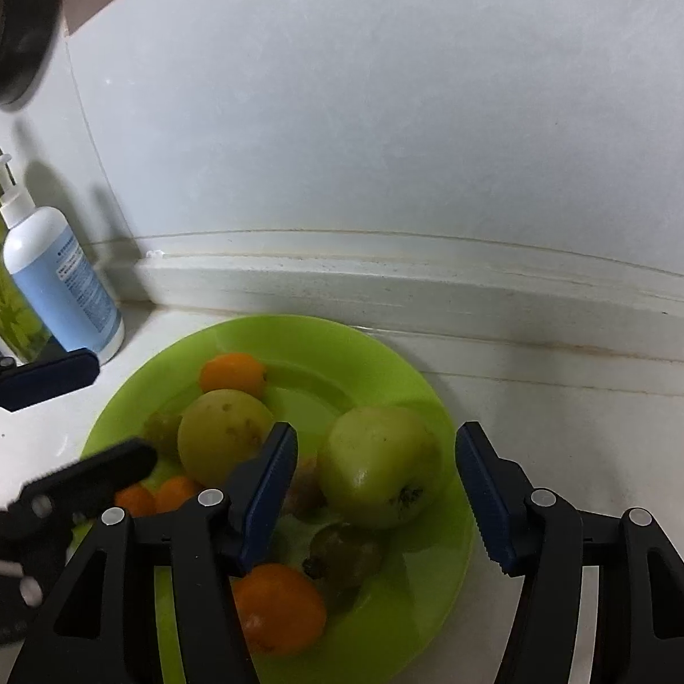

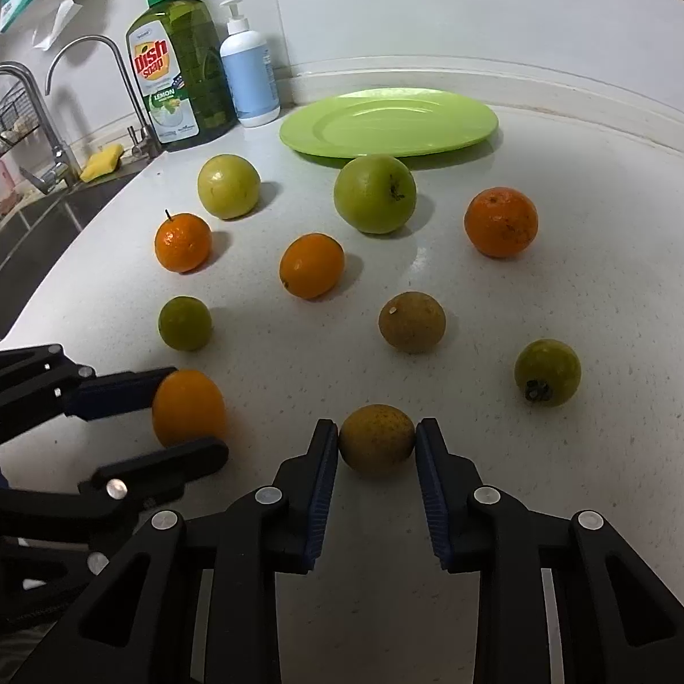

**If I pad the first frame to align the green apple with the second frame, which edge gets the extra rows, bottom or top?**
bottom

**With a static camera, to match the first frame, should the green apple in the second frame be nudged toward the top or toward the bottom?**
toward the bottom

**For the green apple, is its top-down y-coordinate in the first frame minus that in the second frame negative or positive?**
positive

